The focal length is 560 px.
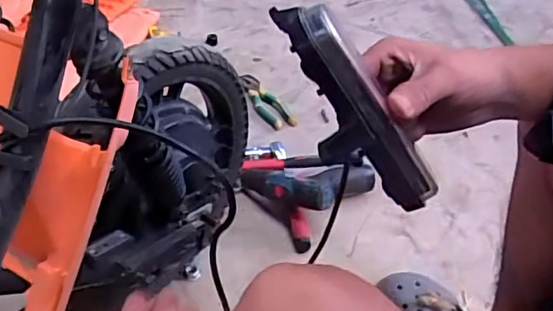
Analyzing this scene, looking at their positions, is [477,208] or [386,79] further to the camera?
[477,208]

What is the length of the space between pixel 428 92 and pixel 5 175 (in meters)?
0.286

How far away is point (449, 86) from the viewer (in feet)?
1.239

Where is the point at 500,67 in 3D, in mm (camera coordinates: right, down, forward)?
(152, -61, 404)

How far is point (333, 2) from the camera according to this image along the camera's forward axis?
5.380 feet

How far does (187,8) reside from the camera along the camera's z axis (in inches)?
63.67

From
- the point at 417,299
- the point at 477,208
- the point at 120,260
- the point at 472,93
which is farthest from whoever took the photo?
the point at 477,208

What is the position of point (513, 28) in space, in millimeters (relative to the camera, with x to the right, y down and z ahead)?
(639, -350, 1604)

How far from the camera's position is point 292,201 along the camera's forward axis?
89.5 cm

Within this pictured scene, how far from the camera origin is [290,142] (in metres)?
1.085

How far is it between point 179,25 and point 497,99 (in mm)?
1236

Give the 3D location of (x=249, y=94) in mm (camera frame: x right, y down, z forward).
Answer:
(-63, -135, 1235)

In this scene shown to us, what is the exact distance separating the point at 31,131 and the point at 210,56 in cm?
35.2

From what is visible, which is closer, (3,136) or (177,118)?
(3,136)

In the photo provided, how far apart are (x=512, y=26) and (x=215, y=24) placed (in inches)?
32.05

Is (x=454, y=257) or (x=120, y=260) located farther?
(x=454, y=257)

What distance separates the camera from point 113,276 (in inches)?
21.33

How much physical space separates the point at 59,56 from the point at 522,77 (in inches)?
12.68

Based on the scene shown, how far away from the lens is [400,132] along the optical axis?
361 millimetres

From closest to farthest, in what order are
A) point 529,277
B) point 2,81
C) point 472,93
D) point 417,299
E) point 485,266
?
point 472,93 → point 2,81 → point 529,277 → point 417,299 → point 485,266

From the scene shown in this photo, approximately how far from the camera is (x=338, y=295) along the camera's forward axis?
0.375m

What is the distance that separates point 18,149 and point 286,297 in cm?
20.6

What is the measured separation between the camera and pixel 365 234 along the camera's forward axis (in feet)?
3.208
